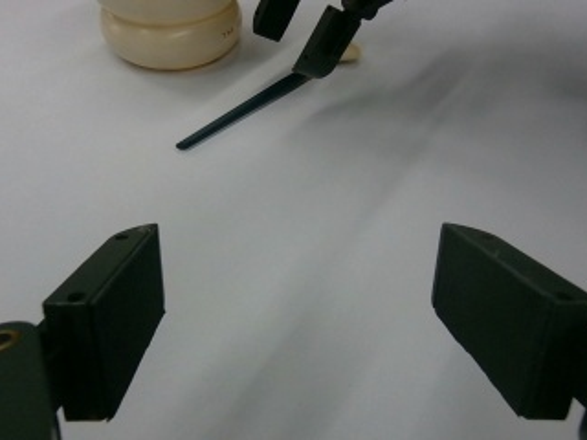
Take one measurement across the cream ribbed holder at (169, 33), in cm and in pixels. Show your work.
True span ≈ 9.4 cm
Edge pixels: (103, 34), (239, 34)
Span in the image = 239 - 103 = 136 px
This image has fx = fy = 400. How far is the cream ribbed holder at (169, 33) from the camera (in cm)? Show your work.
Depth = focal length * true span / span in the image = 400 * 9.4 / 136 = 27.6 cm
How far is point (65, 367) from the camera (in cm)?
6.7
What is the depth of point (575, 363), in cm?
6.8
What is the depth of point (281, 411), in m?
0.147
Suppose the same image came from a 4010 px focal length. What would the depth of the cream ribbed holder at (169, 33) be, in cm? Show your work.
Depth = focal length * true span / span in the image = 4010 * 9.4 / 136 = 277.2 cm
